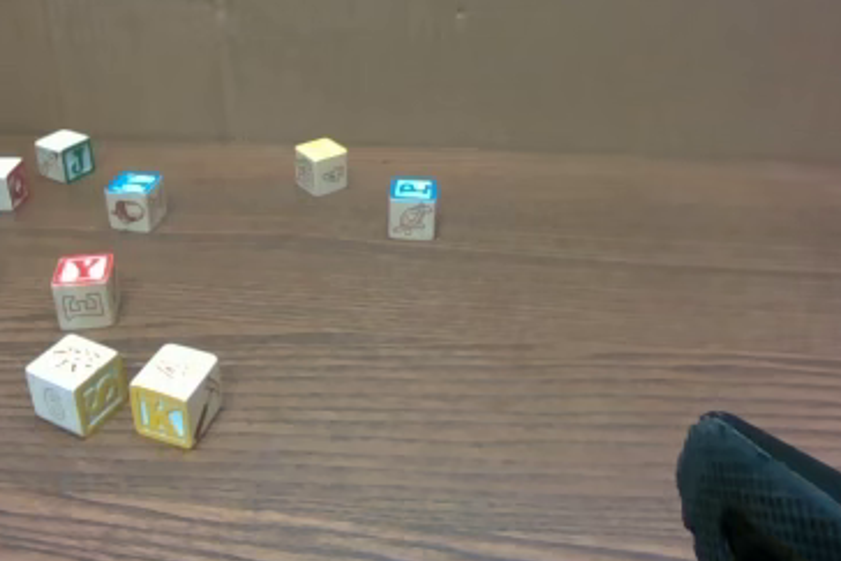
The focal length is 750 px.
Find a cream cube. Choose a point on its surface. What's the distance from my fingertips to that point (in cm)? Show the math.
Where the fingertips would meet: pixel (322, 447), depth ≈ 9.5 cm
Cream cube: pixel (77, 372), depth ≈ 33.5 cm
Forward = object depth − fingertip depth = 33.5 − 9.5 = 24.0 cm
Right of the fingertips ≈ -11.0 cm
Down from the fingertips ≈ 5.5 cm
Distance = √(forward² + right² + down²) = √(24.0² + (-11.0)² + 5.5²) = 27.0 cm
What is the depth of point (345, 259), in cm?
47.5
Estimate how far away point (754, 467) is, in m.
0.079
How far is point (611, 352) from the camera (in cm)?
38.7
